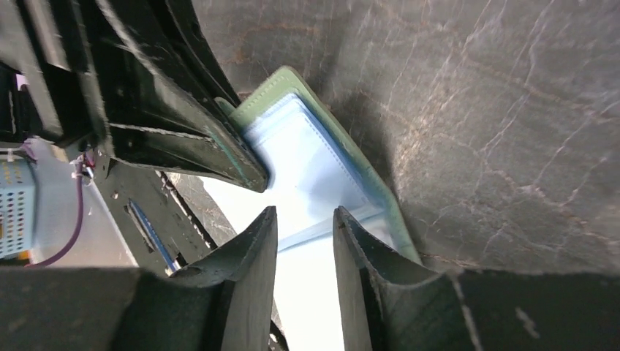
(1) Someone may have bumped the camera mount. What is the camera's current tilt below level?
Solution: Approx. 51°
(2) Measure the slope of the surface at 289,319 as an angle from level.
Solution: Approx. 0°
